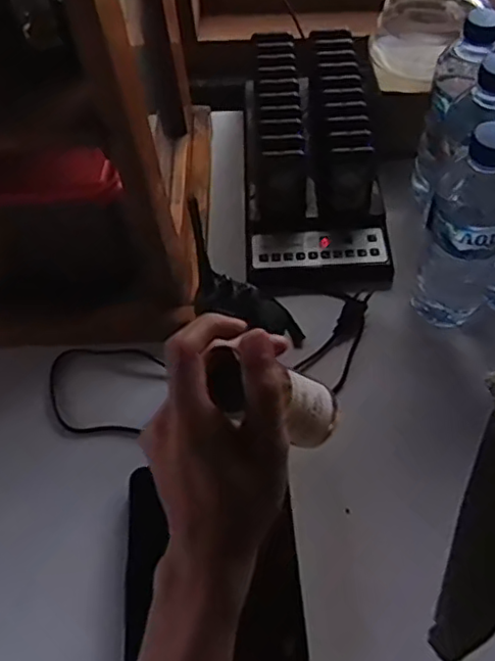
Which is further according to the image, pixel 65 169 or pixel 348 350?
pixel 348 350

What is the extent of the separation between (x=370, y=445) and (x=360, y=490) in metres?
0.04

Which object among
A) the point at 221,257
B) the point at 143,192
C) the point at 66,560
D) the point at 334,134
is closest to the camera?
the point at 143,192

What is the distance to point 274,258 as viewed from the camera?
640mm

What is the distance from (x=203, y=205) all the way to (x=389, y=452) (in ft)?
1.02

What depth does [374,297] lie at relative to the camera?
0.63 meters

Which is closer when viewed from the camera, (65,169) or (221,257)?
(65,169)

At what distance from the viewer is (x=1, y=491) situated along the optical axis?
0.58 m

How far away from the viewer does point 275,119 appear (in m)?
0.62

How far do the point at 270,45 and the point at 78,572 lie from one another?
1.780 ft

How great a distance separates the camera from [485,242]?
0.49m

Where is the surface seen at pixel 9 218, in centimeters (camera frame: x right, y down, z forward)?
(-21.2, -10.2, 55.7)

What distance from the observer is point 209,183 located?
0.71 metres

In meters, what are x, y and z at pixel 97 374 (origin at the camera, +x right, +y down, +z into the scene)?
(-0.139, 0.037, 0.607)

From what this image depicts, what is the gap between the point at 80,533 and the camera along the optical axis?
1.758 ft

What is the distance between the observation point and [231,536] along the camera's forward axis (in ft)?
1.09

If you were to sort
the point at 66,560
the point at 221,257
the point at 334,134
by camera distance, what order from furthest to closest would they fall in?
the point at 221,257, the point at 334,134, the point at 66,560

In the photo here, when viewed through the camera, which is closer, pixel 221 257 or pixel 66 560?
pixel 66 560

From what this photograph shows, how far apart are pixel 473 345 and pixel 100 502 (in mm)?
358

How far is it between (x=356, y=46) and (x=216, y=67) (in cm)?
20.6

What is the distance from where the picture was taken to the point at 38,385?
24.02 inches

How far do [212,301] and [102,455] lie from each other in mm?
170

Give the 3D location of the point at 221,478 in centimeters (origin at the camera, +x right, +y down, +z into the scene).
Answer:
(-1.2, 6.9, 32.6)
